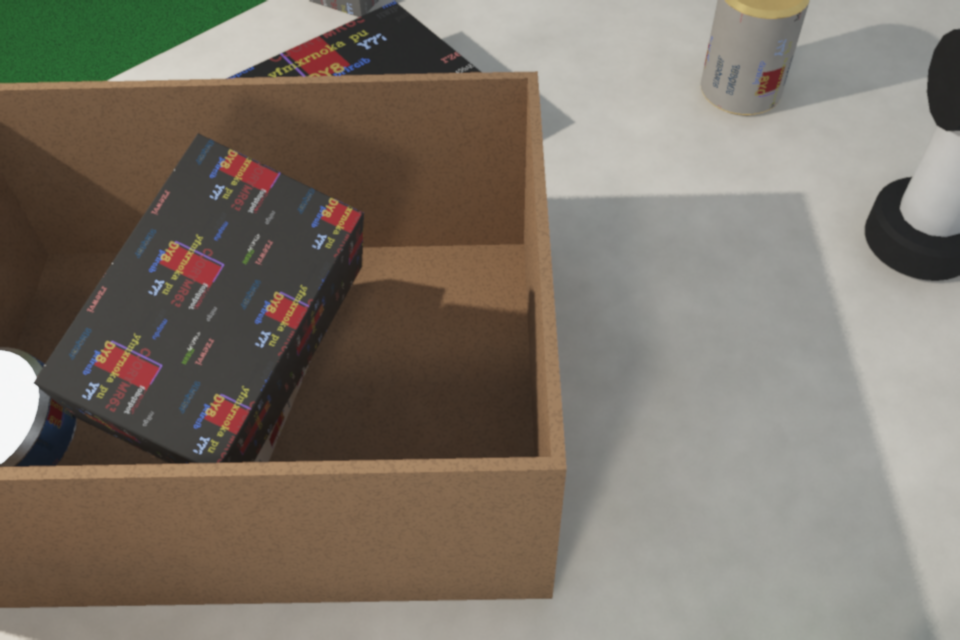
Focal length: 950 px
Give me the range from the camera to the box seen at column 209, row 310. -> 19.8 inches.
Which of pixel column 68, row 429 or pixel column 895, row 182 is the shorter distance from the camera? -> Pixel column 68, row 429.
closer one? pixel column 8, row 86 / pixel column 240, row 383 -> Pixel column 240, row 383.
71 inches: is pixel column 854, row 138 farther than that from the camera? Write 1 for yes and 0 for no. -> 0
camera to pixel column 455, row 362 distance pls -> 27.7 inches.
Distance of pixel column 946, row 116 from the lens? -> 25.3 inches.
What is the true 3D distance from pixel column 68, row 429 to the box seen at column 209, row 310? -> 4.9 inches.
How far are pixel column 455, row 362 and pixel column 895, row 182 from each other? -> 15.0 inches.
